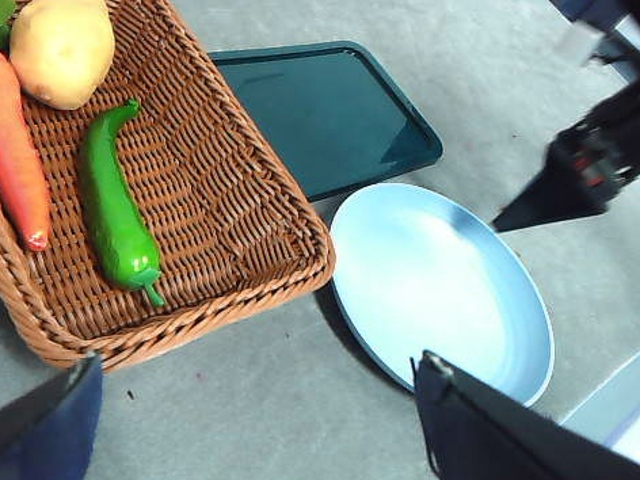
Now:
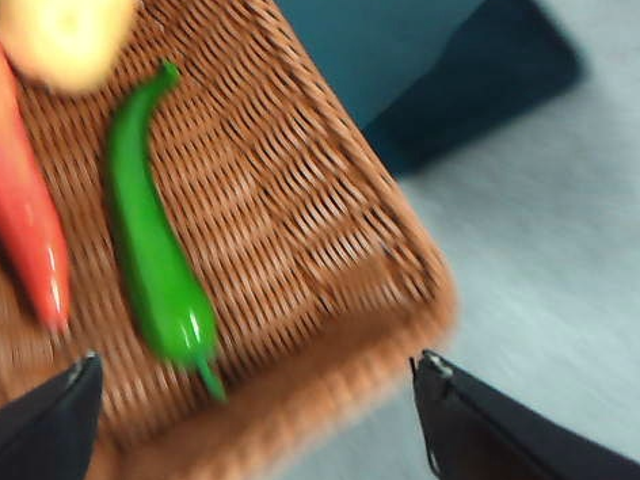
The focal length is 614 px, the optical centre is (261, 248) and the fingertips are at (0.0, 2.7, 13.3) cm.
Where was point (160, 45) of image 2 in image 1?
[126, 91]
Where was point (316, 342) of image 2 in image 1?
[233, 291]
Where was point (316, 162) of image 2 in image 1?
[238, 167]
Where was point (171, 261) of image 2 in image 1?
[128, 215]
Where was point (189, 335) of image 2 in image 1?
[138, 263]
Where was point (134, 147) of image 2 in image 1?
[105, 145]
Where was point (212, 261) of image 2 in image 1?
[157, 232]
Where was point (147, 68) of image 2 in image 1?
[115, 103]
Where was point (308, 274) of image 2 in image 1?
[228, 249]
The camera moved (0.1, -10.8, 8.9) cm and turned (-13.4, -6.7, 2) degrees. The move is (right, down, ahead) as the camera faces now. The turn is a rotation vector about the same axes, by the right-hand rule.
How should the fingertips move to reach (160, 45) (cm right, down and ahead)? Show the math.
Match in image 1: (126, 91)
Lens distortion: small
Without the rotation = (126, 91) rotated by (13.4, 6.7, -2) degrees = (183, -66)
Disparity in y = -66 - 45 = -111 px
Pixels from centre = -66 - 248 = -314 px
Depth = (focal length × move down - pixels from centre × move ahead) / disparity = (614 × (-10.8) - (-314) × 8.9) / (-111) = (-6631.2 - (-2794.6)) / (-111) = -3836.6 / (-111) = 34.6 cm
Right of the camera = (x - centre x) × depth / focal length = (160 - 261) × 34.6 / 614 = -5.7 cm
Down from the camera = (y - centre y) × depth / focal length = (45 - 248) × 34.6 / 614 = -11.4 cm
From the fingertips = (right, down, depth) - fingertips = (-5.7, -11.4, 34.6) - (0.0, 2.7, 13.3) = (-5.7, -14.1, 21.3) cm
Between the fingers? no
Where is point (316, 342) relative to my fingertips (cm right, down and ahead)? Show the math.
Match in image 1: (233, 291)
Lens distortion: small
Without the rotation = (233, 291) rotated by (13.4, 6.7, -2) degrees = (304, 146)
Disparity in y = 146 - 342 = -196 px
Pixels from centre = 146 - 248 = -102 px
Depth = (focal length × move down - pixels from centre × move ahead) / disparity = (614 × (-10.8) - (-102) × 8.9) / (-196) = (-6631.2 - (-907.8)) / (-196) = -5723.4 / (-196) = 29.2 cm
Right of the camera = (x - centre x) × depth / focal length = (316 - 261) × 29.2 / 614 = 2.6 cm
Down from the camera = (y - centre y) × depth / focal length = (342 - 248) × 29.2 / 614 = 4.5 cm
From the fingertips = (right, down, depth) - fingertips = (2.6, 4.5, 29.2) - (0.0, 2.7, 13.3) = (2.6, 1.8, 15.9) cm
Between the fingers? no
